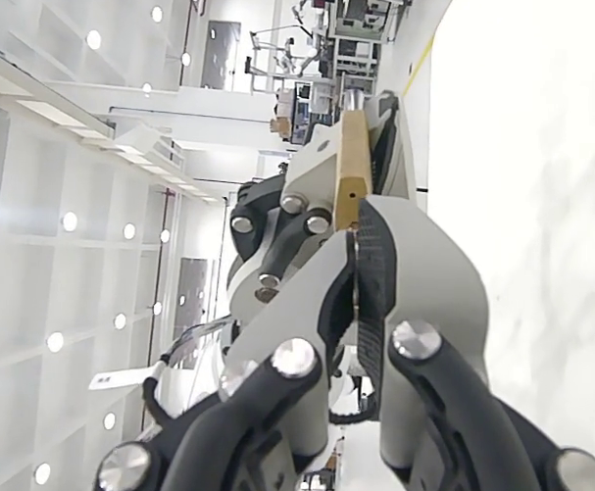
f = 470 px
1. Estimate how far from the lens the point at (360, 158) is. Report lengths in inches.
About 5.2 inches
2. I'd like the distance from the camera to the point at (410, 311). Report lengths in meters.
About 0.094 meters
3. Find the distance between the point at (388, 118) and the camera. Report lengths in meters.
About 0.145 meters
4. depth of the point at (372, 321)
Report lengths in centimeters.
About 10.9 centimeters
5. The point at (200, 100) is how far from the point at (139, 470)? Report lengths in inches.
About 215.7 inches
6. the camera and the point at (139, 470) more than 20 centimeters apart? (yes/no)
No
